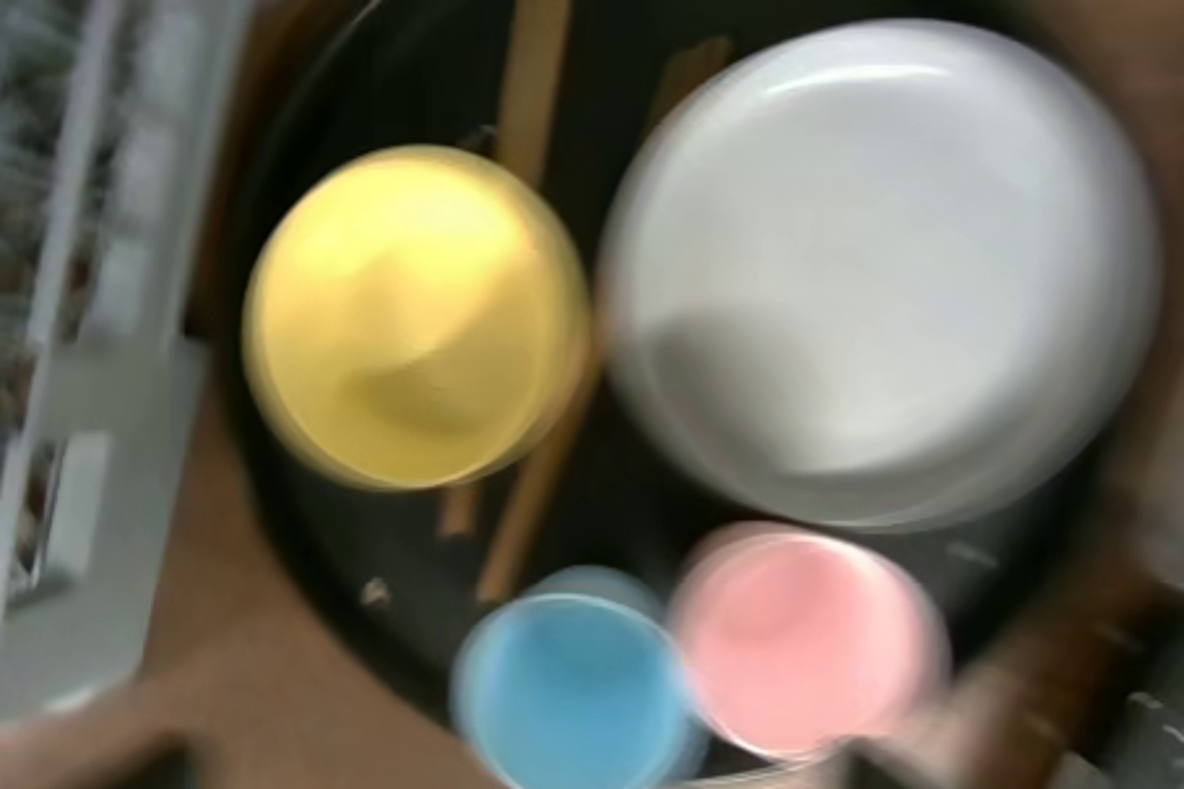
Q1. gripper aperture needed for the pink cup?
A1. roughly 7.9 cm

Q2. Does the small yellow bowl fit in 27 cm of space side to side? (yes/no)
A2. yes

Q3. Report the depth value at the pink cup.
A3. roughly 30.3 cm

